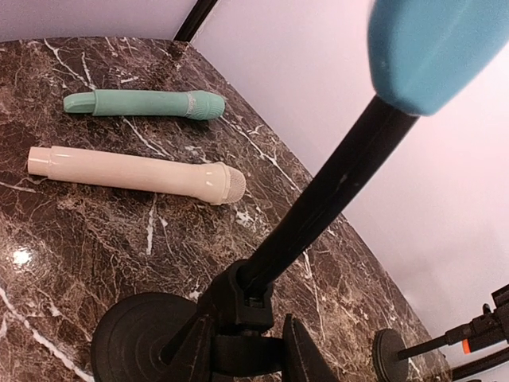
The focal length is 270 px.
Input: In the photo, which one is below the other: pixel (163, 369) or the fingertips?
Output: pixel (163, 369)
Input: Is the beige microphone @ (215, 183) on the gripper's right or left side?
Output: left
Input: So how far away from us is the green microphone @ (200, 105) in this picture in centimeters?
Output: 36.8
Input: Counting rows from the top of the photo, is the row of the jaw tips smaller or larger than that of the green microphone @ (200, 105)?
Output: larger
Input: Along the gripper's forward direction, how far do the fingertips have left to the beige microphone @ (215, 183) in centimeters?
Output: 20.3
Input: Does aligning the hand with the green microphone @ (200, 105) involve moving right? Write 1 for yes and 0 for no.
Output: 0
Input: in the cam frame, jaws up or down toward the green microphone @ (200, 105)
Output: up
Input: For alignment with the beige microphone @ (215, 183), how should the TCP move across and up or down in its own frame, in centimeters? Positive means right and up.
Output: -3.5, -3.0
